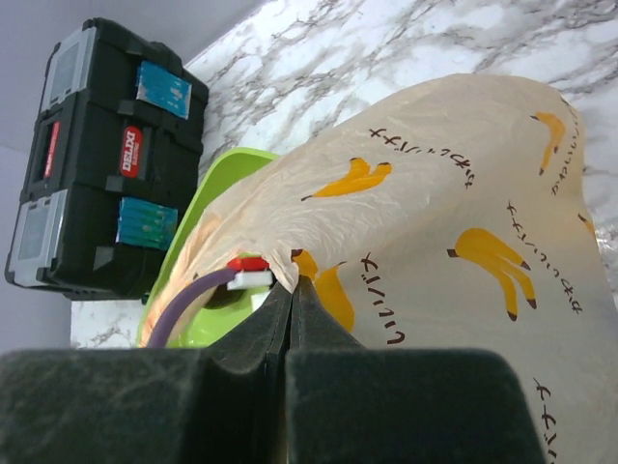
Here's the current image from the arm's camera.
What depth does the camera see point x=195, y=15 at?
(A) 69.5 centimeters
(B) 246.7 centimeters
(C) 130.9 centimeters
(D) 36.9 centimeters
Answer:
(A)
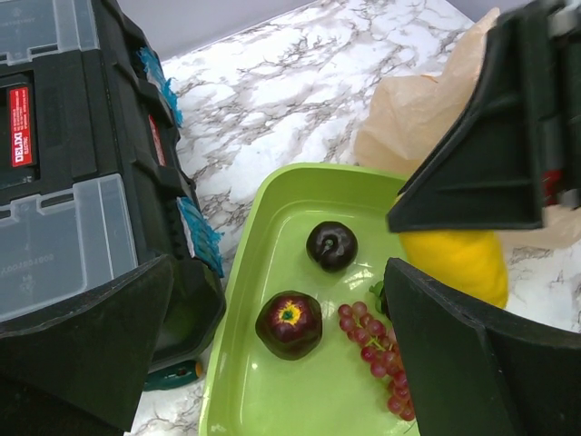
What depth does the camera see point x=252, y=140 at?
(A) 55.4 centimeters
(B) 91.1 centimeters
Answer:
(A)
